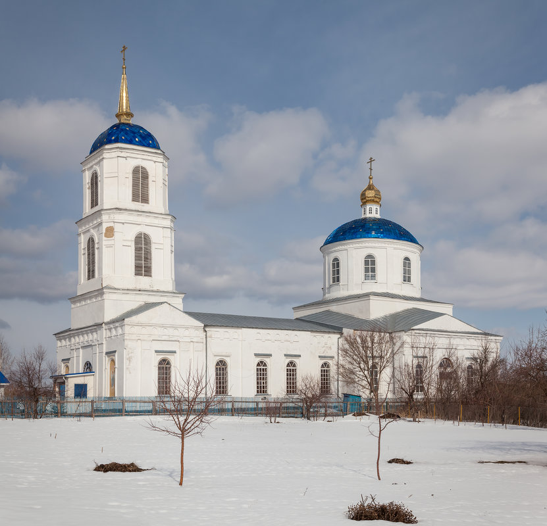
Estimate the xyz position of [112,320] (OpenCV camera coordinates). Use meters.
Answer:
(-9.20, 3.29, 41.56)

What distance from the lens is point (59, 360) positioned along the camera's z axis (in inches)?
1849

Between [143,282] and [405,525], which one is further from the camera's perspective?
[143,282]

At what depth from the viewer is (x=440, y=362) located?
48281 mm

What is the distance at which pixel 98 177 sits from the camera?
1770 inches

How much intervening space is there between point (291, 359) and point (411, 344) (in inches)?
308

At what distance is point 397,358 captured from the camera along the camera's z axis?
47156mm

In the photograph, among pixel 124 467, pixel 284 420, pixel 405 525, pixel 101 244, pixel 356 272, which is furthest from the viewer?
pixel 356 272

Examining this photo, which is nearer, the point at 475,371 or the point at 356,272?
the point at 475,371

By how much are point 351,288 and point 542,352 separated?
3477cm

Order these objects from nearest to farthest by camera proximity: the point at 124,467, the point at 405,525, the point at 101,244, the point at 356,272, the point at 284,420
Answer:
the point at 405,525 < the point at 124,467 < the point at 284,420 < the point at 101,244 < the point at 356,272

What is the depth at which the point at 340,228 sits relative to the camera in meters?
56.3

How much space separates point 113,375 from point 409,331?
19.1m

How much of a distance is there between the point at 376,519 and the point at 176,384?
2981cm

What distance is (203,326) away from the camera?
43438mm

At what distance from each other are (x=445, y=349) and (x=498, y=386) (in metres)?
9.53

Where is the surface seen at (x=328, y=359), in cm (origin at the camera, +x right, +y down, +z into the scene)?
(368, 647, 4853)

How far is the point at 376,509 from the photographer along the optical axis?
1158 centimetres

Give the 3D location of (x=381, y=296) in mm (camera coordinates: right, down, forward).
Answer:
(7698, 2417, 51938)

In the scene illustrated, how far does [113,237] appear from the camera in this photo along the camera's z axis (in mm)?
43344

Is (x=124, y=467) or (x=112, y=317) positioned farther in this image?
(x=112, y=317)

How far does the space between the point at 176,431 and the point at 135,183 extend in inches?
854

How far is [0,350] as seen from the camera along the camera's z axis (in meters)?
76.4
